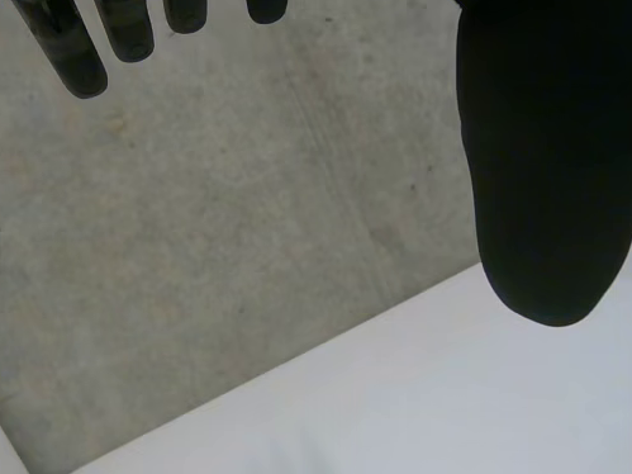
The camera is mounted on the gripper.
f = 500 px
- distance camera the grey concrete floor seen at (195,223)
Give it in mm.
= 687
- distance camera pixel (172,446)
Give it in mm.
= 650
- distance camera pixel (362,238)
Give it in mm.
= 748
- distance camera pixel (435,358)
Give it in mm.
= 634
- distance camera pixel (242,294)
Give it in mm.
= 717
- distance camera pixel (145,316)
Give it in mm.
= 688
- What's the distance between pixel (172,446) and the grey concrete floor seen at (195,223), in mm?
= 297
